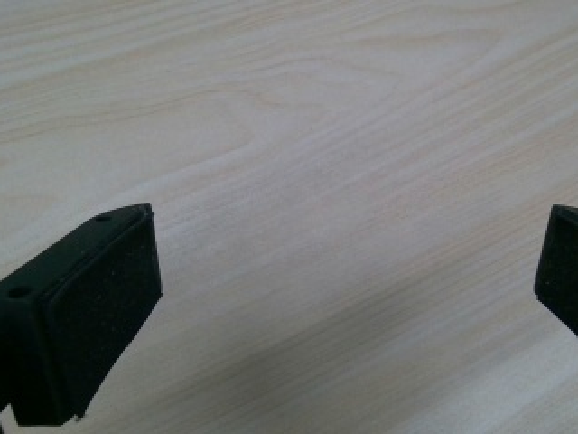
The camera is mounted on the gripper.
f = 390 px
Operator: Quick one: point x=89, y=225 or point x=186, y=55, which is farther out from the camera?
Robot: point x=186, y=55
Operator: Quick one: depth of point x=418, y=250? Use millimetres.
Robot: 137 millimeters
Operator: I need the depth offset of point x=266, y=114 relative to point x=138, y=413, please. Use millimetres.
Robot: 38 millimeters
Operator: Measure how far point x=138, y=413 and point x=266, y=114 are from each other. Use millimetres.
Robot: 112 millimeters
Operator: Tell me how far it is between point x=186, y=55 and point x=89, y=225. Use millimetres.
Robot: 110 millimeters
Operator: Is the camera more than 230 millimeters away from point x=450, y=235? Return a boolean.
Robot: false
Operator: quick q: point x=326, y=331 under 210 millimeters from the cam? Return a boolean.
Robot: true
